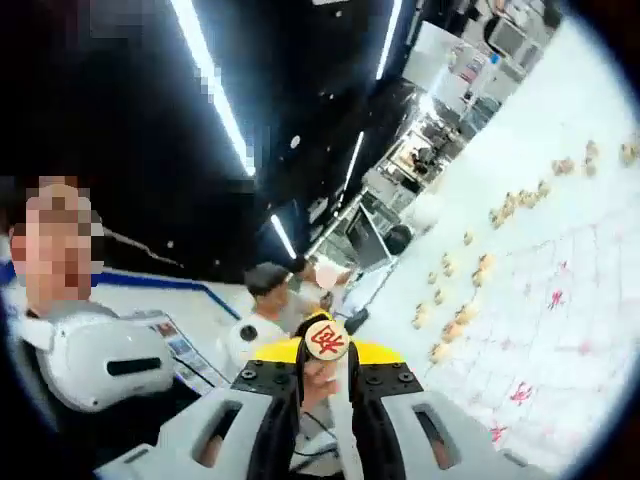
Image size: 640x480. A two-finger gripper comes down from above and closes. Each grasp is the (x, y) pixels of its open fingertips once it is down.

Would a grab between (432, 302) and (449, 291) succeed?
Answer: Yes

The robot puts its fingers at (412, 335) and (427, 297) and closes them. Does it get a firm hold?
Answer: Yes

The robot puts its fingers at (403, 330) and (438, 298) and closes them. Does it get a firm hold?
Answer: No

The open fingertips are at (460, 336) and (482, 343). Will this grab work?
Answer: No

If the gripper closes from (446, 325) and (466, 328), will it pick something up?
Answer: Yes

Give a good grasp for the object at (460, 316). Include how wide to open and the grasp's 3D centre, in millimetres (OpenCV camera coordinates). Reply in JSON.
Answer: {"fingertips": [[442, 327], [459, 344]], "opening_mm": 57, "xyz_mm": [159, 121, 219]}

